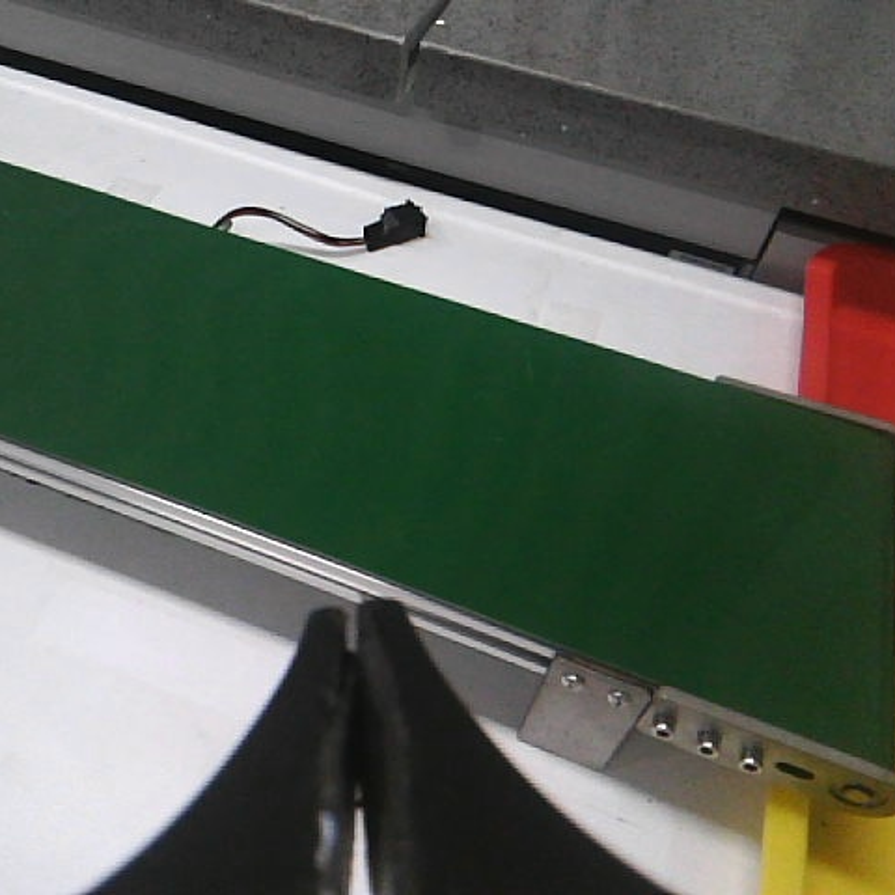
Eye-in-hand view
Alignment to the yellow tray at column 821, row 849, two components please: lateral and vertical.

16.9 centimeters right, 19.3 centimeters down

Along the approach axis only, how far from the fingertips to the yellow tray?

16.7 centimeters

